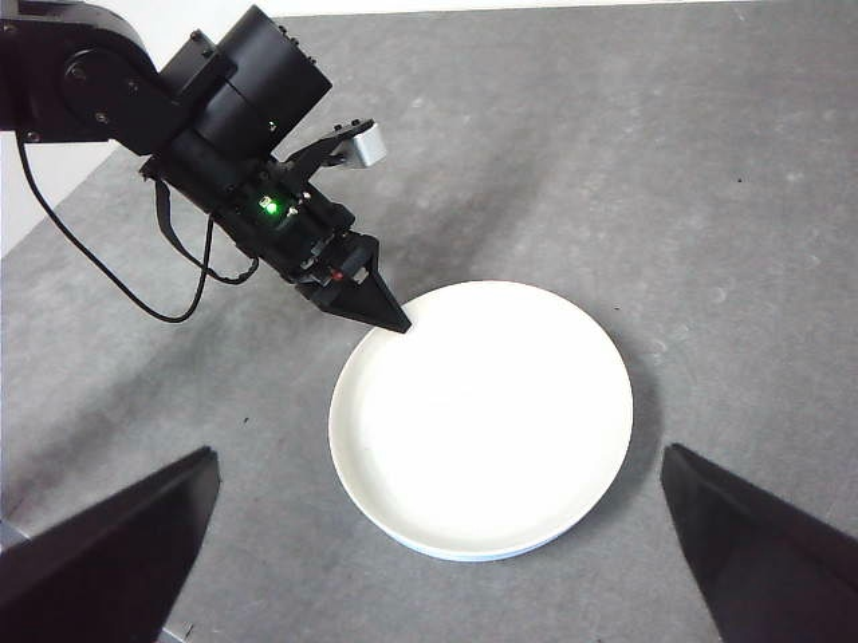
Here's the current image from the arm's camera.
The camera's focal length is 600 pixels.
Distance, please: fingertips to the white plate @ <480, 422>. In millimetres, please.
316
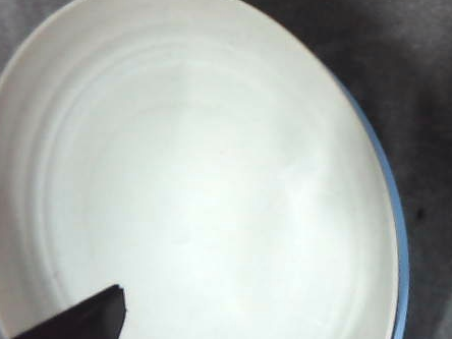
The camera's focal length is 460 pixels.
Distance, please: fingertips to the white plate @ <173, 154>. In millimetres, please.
116
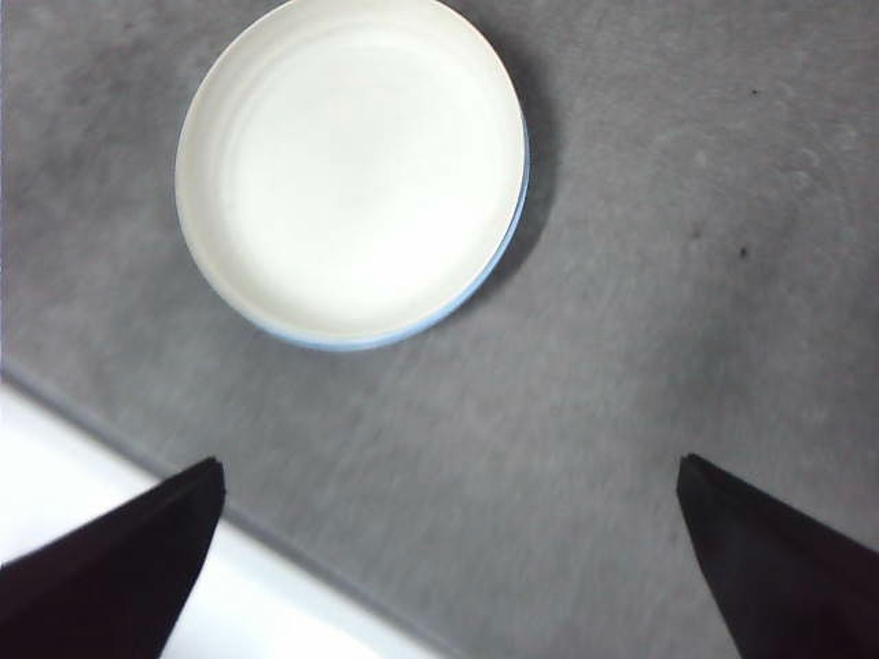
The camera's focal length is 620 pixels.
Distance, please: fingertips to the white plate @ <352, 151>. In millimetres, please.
287
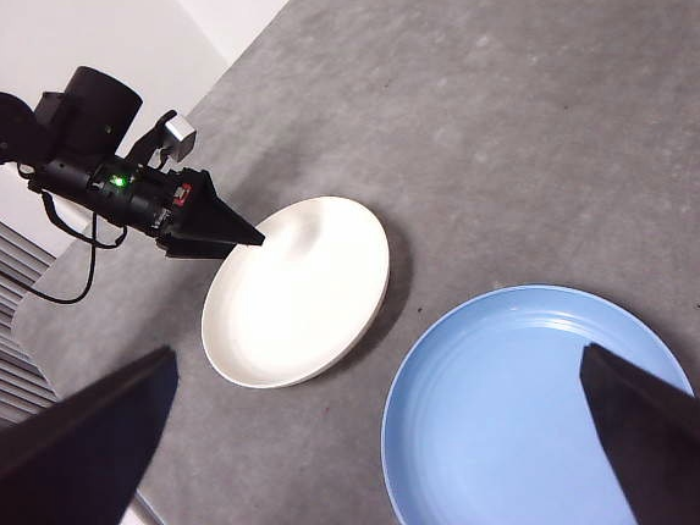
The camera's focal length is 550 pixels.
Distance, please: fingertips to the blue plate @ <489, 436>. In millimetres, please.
285
